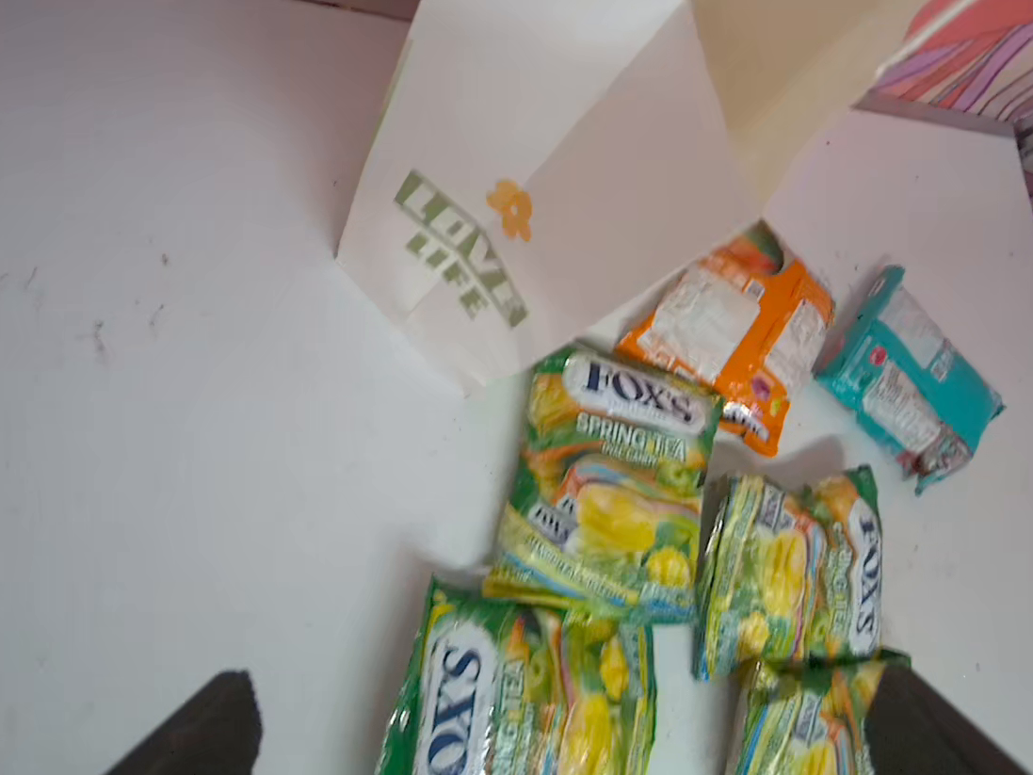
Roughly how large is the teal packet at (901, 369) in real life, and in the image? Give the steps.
True span ≈ 13.9 cm
Edges: (855, 318), (974, 452)
Span in the image = √((974 − 855)² + (452 − 318)²) = 179 px
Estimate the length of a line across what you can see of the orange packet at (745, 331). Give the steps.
True span ≈ 11.3 cm
Edges: (707, 385), (797, 260)
Span in the image = √((797 − 707)² + (385 − 260)²) = 154 px
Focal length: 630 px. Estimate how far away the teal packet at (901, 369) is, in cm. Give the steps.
Distance = focal length × true span ÷ span in the image = 630 × 13.9 ÷ 179 = 48.9 cm
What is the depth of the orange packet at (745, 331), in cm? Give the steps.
Distance = focal length × true span ÷ span in the image = 630 × 11.3 ÷ 154 = 46.2 cm
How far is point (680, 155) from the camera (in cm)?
16.7
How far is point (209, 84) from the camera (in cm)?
36.8
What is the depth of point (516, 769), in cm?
32.2
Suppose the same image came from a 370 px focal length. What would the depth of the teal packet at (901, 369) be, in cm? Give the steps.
Distance = focal length × true span ÷ span in the image = 370 × 13.9 ÷ 179 = 28.7 cm
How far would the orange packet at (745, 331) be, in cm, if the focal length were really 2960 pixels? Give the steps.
Distance = focal length × true span ÷ span in the image = 2960 × 11.3 ÷ 154 = 217.2 cm
